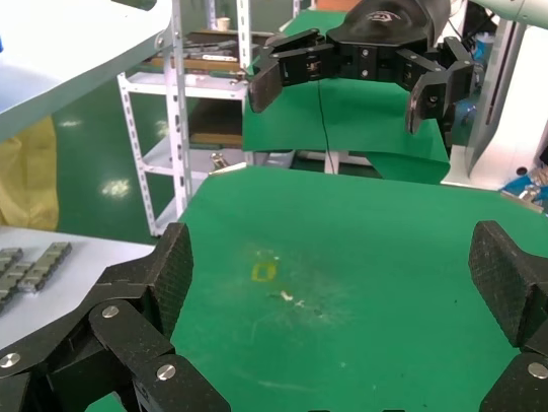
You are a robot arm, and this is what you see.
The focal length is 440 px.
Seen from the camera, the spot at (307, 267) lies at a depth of 57.8 centimetres.
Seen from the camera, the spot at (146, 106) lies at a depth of 279.6 centimetres.
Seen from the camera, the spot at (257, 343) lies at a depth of 47.8 centimetres.
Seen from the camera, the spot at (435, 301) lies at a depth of 53.1 centimetres.
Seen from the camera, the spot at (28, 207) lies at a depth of 79.6 centimetres.
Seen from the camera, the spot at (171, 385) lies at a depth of 8.5 centimetres.
